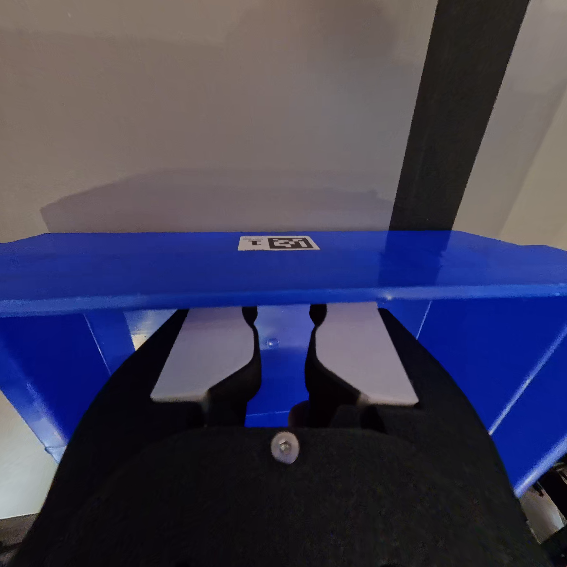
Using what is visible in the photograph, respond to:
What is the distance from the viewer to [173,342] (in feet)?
0.252

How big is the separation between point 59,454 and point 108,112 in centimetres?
20.7

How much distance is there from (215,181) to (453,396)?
0.474 ft

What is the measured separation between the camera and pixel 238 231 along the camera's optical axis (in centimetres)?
15.4

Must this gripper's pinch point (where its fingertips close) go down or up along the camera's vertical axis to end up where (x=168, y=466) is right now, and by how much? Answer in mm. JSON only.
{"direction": "down", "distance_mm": 46}

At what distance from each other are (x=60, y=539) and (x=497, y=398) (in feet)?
0.673

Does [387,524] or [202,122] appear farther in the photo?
[202,122]

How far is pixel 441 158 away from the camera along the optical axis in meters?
0.147

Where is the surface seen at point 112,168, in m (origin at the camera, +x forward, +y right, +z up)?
(0.129, -0.093, 0.063)

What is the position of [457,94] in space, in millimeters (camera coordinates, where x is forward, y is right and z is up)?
(132, 97, 105)

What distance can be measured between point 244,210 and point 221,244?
39 mm

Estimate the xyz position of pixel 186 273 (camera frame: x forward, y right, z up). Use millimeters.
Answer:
(75, -31, 3)

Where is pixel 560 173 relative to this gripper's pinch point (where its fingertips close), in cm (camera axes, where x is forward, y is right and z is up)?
(1.7, 18.6, 6.4)

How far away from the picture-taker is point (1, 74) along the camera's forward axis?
107 millimetres

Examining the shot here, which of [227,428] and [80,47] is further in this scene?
[80,47]

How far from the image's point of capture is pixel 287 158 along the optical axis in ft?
0.451

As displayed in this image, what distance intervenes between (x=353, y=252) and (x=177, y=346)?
80 millimetres

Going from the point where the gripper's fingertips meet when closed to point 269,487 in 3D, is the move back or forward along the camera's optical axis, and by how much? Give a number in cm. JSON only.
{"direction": "back", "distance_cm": 9.9}

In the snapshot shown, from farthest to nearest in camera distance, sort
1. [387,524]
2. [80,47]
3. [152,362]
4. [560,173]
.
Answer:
[560,173], [80,47], [152,362], [387,524]

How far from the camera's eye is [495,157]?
0.150 m

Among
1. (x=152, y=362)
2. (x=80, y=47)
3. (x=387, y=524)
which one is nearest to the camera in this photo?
(x=387, y=524)

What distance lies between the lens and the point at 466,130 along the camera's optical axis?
141mm

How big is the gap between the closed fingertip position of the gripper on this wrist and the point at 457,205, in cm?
12.7

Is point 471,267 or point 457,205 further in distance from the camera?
point 457,205

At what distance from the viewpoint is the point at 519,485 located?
142 millimetres

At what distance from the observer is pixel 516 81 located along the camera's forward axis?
132 mm

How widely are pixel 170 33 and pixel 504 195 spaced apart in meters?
0.216
